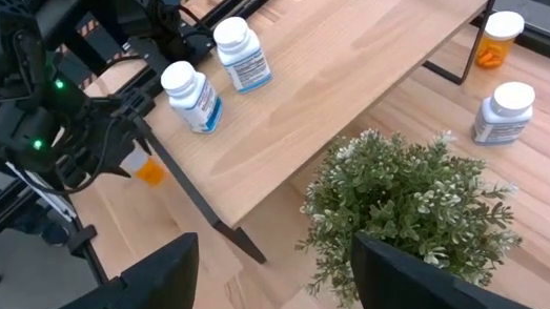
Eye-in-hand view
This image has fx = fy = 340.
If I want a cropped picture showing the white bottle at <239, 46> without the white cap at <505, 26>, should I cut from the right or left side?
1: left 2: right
2
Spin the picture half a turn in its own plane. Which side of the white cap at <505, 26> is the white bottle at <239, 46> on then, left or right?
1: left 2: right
2
